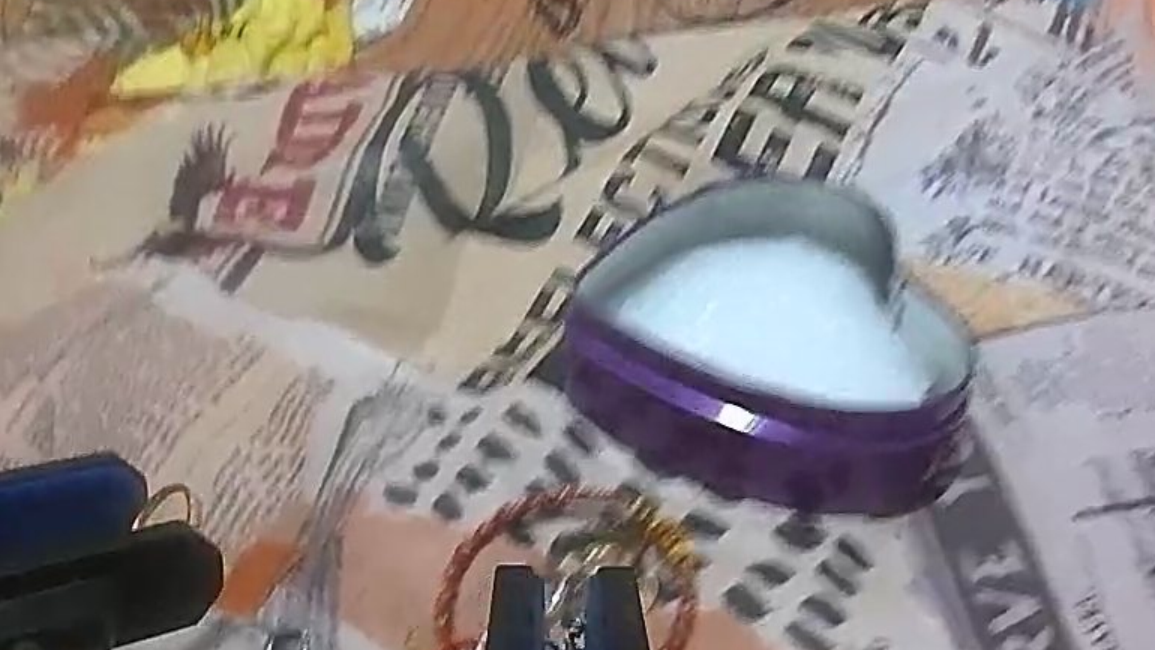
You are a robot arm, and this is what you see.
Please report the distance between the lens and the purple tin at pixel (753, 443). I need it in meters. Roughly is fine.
0.21 meters.
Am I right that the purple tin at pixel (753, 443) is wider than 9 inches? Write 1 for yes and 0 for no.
0
